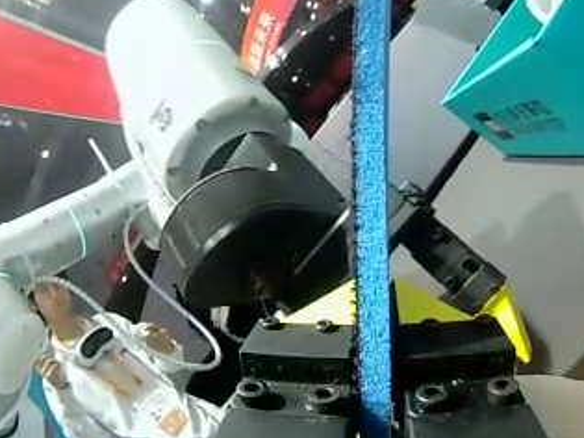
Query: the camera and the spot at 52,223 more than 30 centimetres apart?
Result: Yes
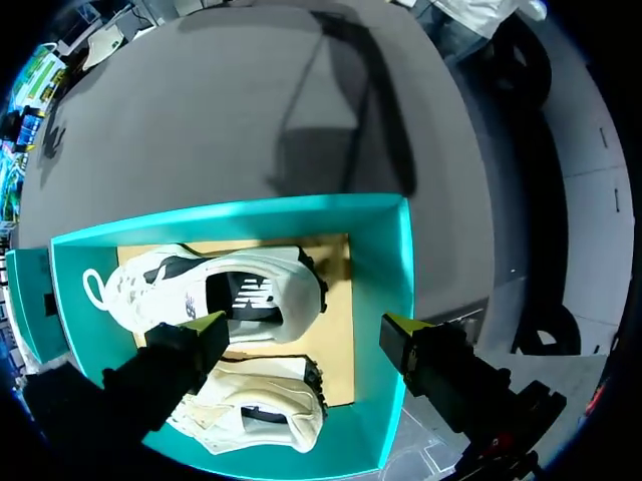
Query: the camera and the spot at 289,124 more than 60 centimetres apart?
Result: No
